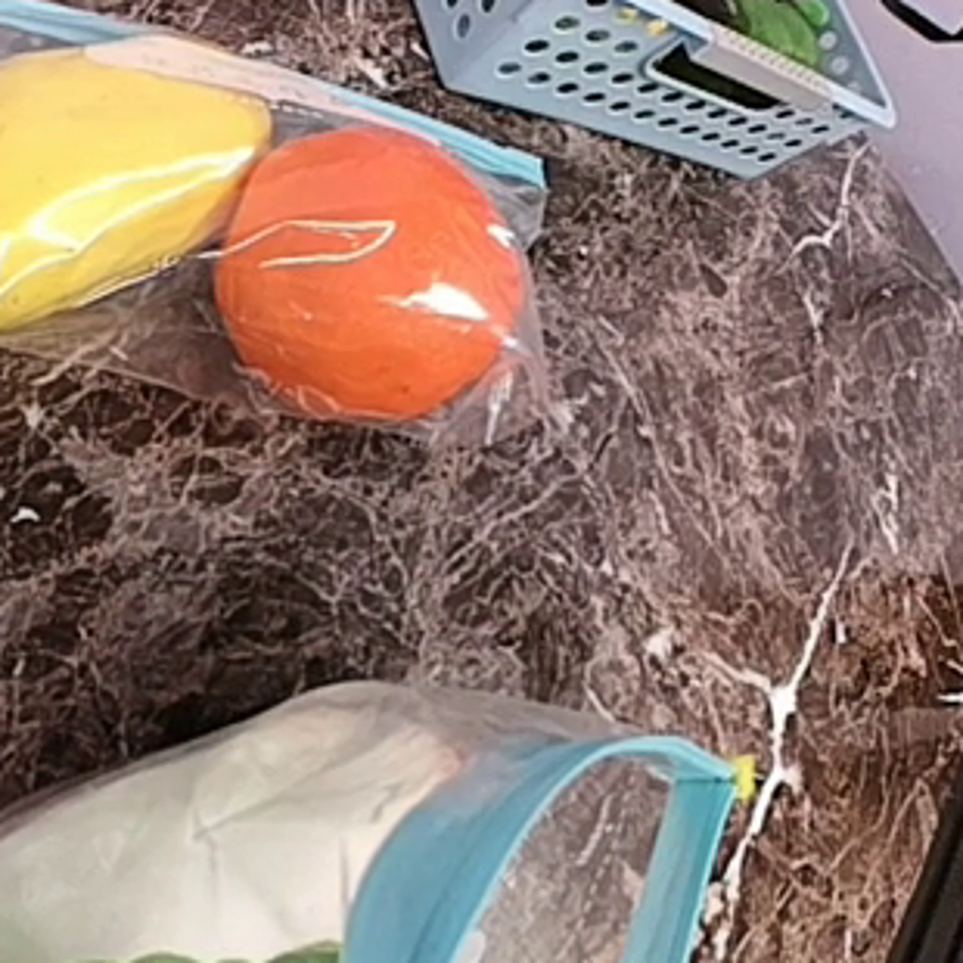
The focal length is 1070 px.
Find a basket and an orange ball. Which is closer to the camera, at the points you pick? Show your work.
Basket: pixel (545, 32), depth: about 31.8 cm
Orange ball: pixel (371, 278), depth: about 22.2 cm
Compare the depths: 22.2 < 31.8
Closer: orange ball
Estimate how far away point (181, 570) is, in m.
0.252
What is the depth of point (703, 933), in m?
0.316
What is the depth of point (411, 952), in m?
0.089
